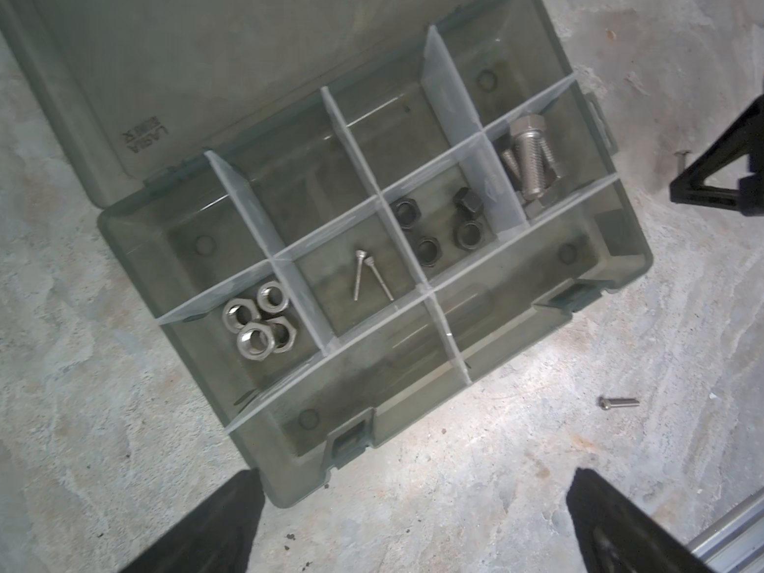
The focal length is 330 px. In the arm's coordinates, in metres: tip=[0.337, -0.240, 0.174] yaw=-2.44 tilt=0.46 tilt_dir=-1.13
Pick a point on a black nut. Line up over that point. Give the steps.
Black nut: at (469, 205)
Going straight down, the gripper lands at: (386, 359)
Error right in the image ≈ 0.059 m
Error up in the image ≈ 0.109 m
Image right, in the arm's axes = (cos(yaw), sin(yaw)) = (cos(-2.44), sin(-2.44)) = (-0.764, -0.645)
Image up, in the arm's axes = (-sin(yaw), cos(yaw)) = (0.645, -0.764)
Move = error right · image right + error up · image up = 0.059 · (-0.764, -0.645) + 0.109 · (0.645, -0.764) = (0.025, -0.121) m
Goal = tip + move = (0.337, -0.240) + (0.025, -0.121) = (0.362, -0.361) m
Length of the move = √(0.025² + (-0.121)²) = 0.124 m
Lined up to begin with (within 0.02 m)? 0.124 ≥ 0.02, so no
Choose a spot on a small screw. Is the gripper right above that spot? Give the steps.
Small screw: at (620, 402)
Going straight down, the gripper lands at: (386, 359)
Error right in the image ≈ 0.203 m
Error up in the image ≈ -0.040 m
Image right, in the arm's axes = (cos(yaw), sin(yaw)) = (cos(-2.44), sin(-2.44)) = (-0.764, -0.645)
Image up, in the arm's axes = (-sin(yaw), cos(yaw)) = (0.645, -0.764)
Move = error right · image right + error up · image up = 0.203 · (-0.764, -0.645) + (-0.040) · (0.645, -0.764) = (-0.181, -0.100) m
Goal = tip + move = (0.337, -0.240) + (-0.181, -0.100) = (0.156, -0.340) m
Length of the move = √((-0.181)² + (-0.100)²) = 0.207 m
Lined up (within 0.02 m)? 0.207 ≥ 0.02, so no
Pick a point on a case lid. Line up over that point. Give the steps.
Case lid: at (155, 66)
Going straight down, the gripper lands at: (386, 359)
Error right in the image ≈ -0.157 m
Error up in the image ≈ 0.194 m
Image right, in the arm's axes = (cos(yaw), sin(yaw)) = (cos(-2.44), sin(-2.44)) = (-0.764, -0.645)
Image up, in the arm's axes = (-sin(yaw), cos(yaw)) = (0.645, -0.764)
Move = error right · image right + error up · image up = -0.157 · (-0.764, -0.645) + 0.194 · (0.645, -0.764) = (0.245, -0.047) m
Goal = tip + move = (0.337, -0.240) + (0.245, -0.047) = (0.582, -0.287) m
Length of the move = √(0.245² + (-0.047)²) = 0.249 m
Lined up to begin with (within 0.02 m)? 0.249 ≥ 0.02, so no
